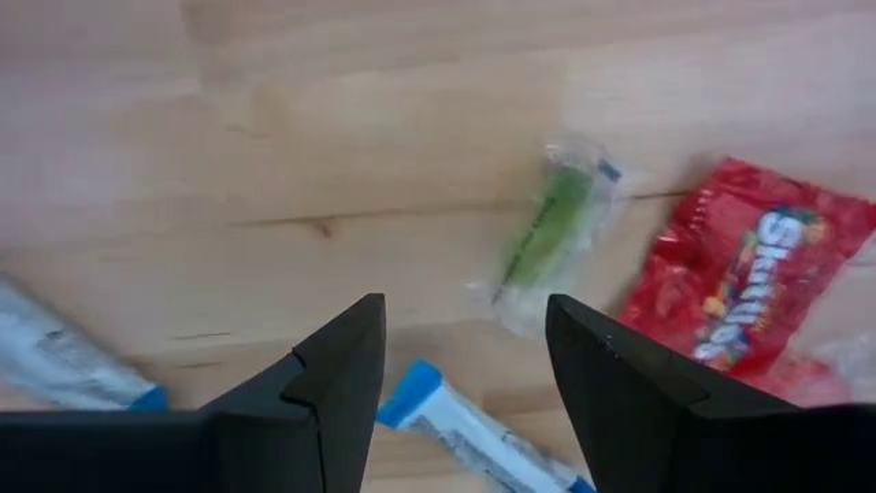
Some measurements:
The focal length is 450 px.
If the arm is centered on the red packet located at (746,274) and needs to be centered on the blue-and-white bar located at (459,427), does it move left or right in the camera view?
Left.
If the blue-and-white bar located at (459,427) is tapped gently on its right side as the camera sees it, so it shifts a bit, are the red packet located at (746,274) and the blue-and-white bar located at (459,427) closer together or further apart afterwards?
Further apart.
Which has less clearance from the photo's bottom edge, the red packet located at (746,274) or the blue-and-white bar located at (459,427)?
The blue-and-white bar.
